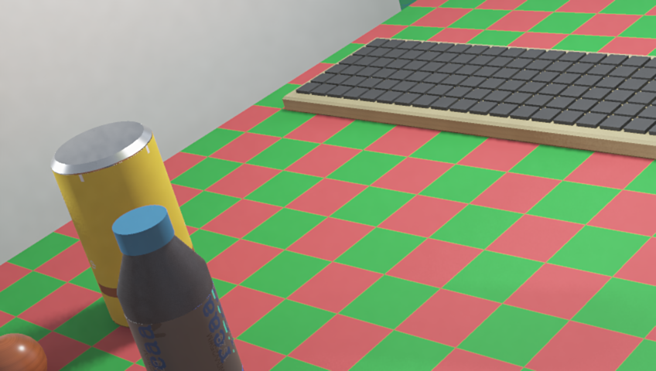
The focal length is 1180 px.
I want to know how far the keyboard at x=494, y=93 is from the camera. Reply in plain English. Roughly 91.2 cm from the viewpoint.
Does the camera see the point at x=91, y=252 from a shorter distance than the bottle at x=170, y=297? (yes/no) no
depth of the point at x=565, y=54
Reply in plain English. The depth is 94.5 cm.
